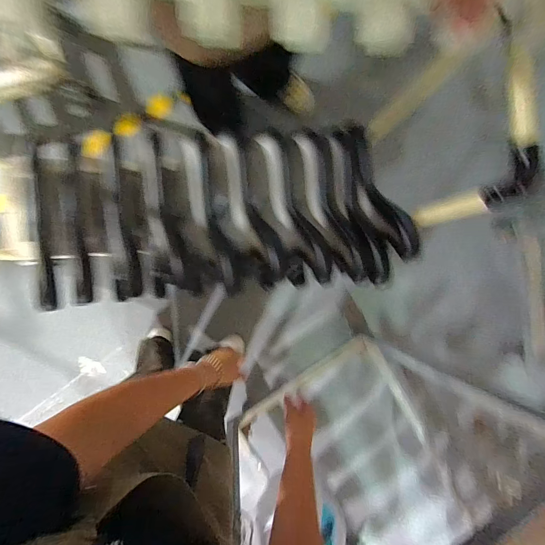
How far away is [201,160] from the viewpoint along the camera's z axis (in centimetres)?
77.1

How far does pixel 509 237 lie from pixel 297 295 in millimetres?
845

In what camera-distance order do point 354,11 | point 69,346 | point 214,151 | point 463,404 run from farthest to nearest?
point 463,404 → point 69,346 → point 214,151 → point 354,11

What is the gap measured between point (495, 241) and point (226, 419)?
1.215 metres

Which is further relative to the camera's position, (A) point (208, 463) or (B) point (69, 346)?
(B) point (69, 346)

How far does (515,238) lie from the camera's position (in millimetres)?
1141

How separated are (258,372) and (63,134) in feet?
3.844

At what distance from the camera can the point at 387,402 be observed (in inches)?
45.45

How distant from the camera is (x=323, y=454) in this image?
1.135m

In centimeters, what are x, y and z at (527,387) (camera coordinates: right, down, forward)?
(94.1, 42.5, 110.8)

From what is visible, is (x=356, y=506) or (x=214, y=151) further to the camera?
(x=356, y=506)

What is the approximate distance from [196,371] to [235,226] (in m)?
0.403

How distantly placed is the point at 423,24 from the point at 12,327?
4.528ft

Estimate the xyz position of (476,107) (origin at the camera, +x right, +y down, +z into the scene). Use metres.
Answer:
(0.721, -0.584, 1.062)

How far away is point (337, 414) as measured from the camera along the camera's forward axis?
3.923ft

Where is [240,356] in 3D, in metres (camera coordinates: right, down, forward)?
(-0.115, 0.304, 1.091)

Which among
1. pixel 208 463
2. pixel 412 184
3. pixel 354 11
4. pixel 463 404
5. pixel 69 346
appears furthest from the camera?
pixel 412 184

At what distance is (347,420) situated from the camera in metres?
1.169

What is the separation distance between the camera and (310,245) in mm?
700

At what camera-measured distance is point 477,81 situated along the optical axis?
1037 millimetres

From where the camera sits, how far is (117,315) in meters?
1.063

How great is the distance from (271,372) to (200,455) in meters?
0.661

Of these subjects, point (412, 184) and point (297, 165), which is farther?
point (412, 184)
